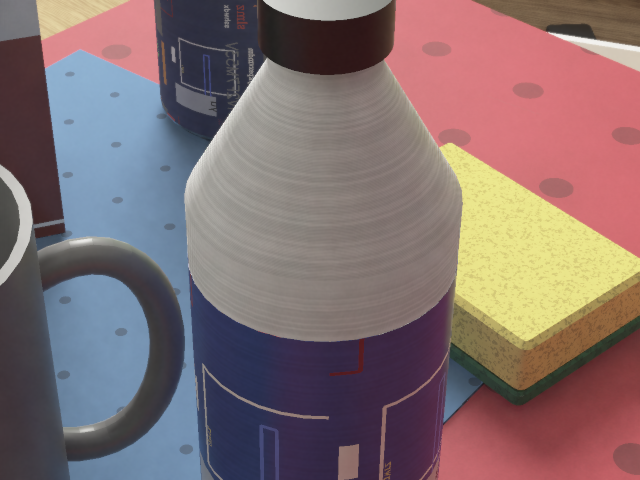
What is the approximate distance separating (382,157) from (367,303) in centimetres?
3.3

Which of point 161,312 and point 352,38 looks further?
point 161,312

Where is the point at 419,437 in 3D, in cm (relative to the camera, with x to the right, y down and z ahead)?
(2.5, 5.0, 35.2)

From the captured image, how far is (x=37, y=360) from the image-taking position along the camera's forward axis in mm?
351

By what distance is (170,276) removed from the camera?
0.504 metres

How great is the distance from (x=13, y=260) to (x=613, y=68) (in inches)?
14.46

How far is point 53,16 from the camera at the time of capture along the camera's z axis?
2581 mm

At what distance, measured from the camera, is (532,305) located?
0.451 metres

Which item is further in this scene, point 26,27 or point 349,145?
point 26,27

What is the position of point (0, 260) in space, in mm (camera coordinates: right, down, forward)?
(-87, 6, 380)

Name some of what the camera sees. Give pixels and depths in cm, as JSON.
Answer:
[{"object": "mug", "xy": [29, 350], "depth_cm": 34.4}]

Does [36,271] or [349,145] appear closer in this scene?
[349,145]

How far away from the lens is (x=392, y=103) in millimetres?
309

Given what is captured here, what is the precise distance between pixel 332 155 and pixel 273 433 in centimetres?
7.6

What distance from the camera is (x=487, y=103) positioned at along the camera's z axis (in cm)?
60.0

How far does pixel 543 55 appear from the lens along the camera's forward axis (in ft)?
2.076

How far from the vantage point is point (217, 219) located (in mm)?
315

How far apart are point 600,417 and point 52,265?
7.56 inches
